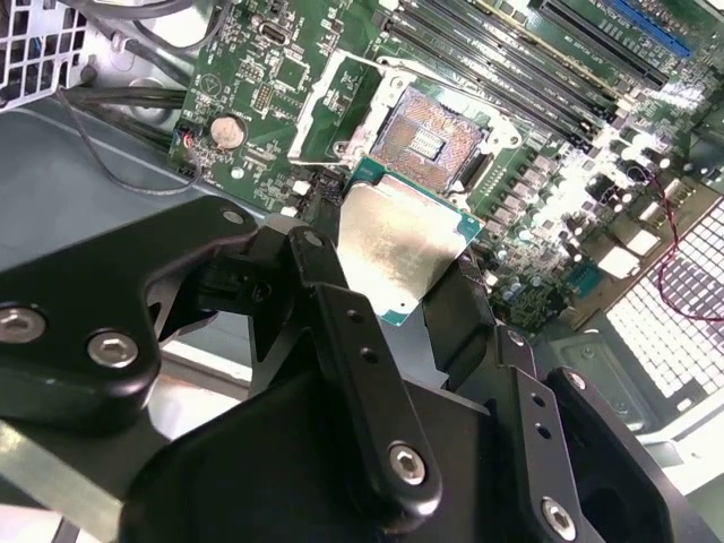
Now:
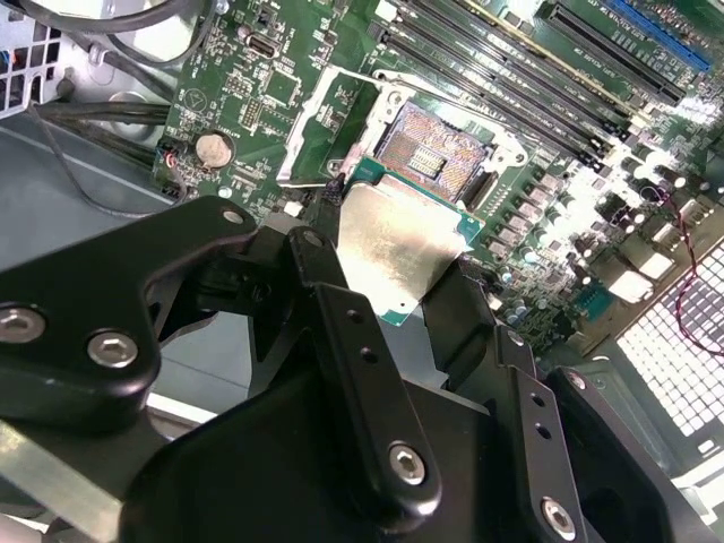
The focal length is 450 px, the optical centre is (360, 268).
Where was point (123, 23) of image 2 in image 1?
[151, 10]
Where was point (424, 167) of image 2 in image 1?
[424, 149]
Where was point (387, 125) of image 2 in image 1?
[389, 108]
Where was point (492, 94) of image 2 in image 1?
[488, 79]
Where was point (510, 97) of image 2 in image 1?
[505, 83]
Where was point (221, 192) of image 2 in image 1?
[233, 173]
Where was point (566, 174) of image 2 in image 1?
[558, 156]
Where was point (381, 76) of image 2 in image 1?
[384, 62]
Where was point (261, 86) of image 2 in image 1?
[272, 72]
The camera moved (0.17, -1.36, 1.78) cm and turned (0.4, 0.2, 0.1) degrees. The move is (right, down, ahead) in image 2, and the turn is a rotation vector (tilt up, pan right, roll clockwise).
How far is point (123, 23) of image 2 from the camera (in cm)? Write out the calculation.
Match in image 1: (151, 10)
Lens distortion: small
Corrected for the turn = (151, 10) rotated by (-0.4, -0.2, -0.1) degrees = (149, 14)
Shift in x = 149 - 123 = 26 px
Pixels from centre = 149 - 360 = -211 px
Depth = (focal length · move right - pixels from centre · move ahead) / shift = (450 · 0.17 - (-211) · 1.78) / 26 = (76.5 - (-375.58)) / 26 = 452.08 / 26 = 17.4 cm
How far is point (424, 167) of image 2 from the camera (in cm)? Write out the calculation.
Match in image 1: (424, 149)
Lens distortion: small
Corrected for the turn = (424, 149) rotated by (-0.4, -0.2, -0.1) degrees = (422, 152)
Shift in y = 152 - 167 = -15 px
Pixels from centre = 152 - 268 = -116 px
Depth = (focal length · move down - pixels from centre · move ahead) / shift = (450 · (-1.36) - (-116) · 1.78) / (-15) = (-612 - (-206.48)) / (-15) = -405.52 / (-15) = 27.0 cm
